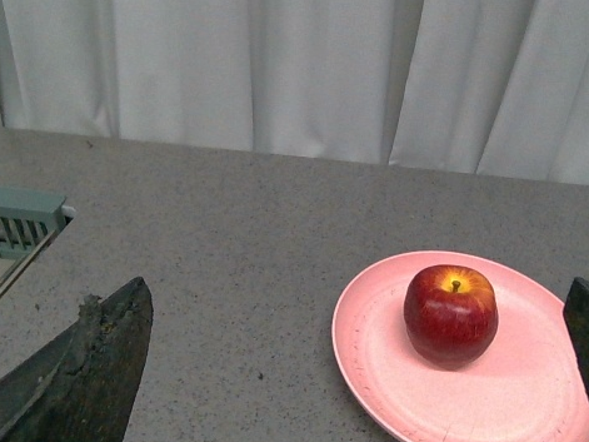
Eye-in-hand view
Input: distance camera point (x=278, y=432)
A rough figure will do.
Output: The camera is 380 mm from point (x=278, y=432).
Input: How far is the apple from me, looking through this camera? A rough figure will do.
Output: About 390 mm from the camera.
